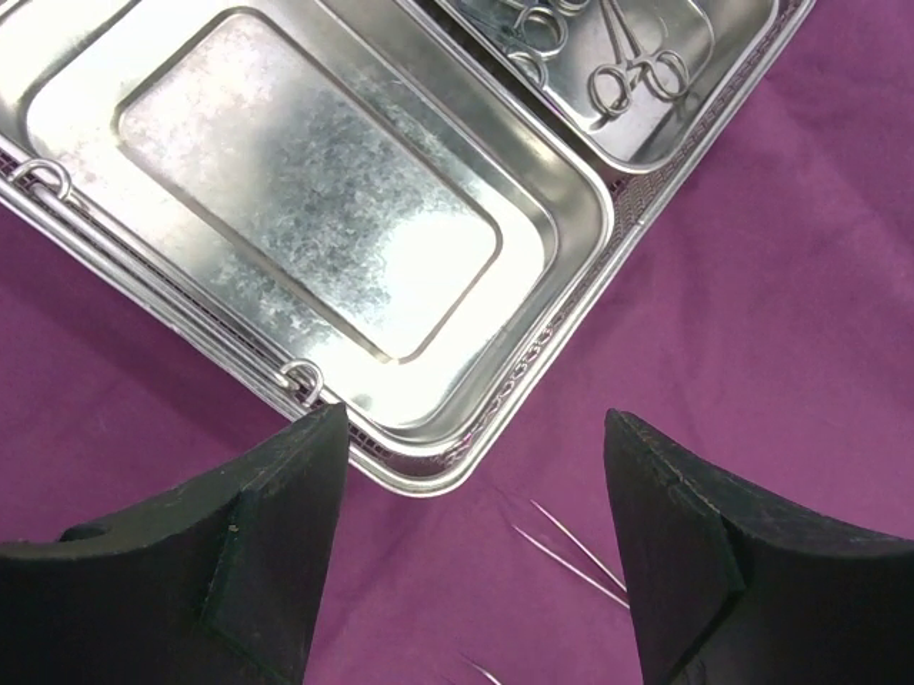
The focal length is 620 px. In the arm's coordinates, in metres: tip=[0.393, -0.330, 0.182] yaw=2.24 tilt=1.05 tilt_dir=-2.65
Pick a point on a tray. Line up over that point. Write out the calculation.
Tray: pixel (553, 39)
Going straight down, the gripper lands at: (383, 430)
Offset right in the image ≈ 0.089 m
Offset up in the image ≈ 0.215 m
Image right, in the arm's axes = (cos(yaw), sin(yaw)) = (cos(2.24), sin(2.24)) = (-0.620, 0.784)
Image up, in the arm's axes = (-sin(yaw), cos(yaw)) = (-0.784, -0.620)
Move = offset right × image right + offset up × image up = 0.089 × (-0.620, 0.784) + 0.215 × (-0.784, -0.620) = (-0.224, -0.064) m
Goal = tip + move = (0.393, -0.330) + (-0.224, -0.064) = (0.169, -0.394) m
Length of the move = √((-0.224)² + (-0.064)²) = 0.233 m
Lined up before moving (within 0.02 m)? 0.233 ≥ 0.02, so no
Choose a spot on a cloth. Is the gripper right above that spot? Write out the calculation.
Cloth: pixel (810, 327)
Going straight down, the gripper lands at: (383, 430)
Offset right in the image ≈ 0.267 m
Offset up in the image ≈ 0.064 m
Image right, in the arm's axes = (cos(yaw), sin(yaw)) = (cos(2.24), sin(2.24)) = (-0.620, 0.784)
Image up, in the arm's axes = (-sin(yaw), cos(yaw)) = (-0.784, -0.620)
Move = offset right × image right + offset up × image up = 0.267 × (-0.620, 0.784) + 0.064 × (-0.784, -0.620) = (-0.216, 0.170) m
Goal = tip + move = (0.393, -0.330) + (-0.216, 0.170) = (0.177, -0.160) m
Length of the move = √((-0.216)² + 0.170²) = 0.275 m
Lined up (within 0.02 m)? 0.275 ≥ 0.02, so no
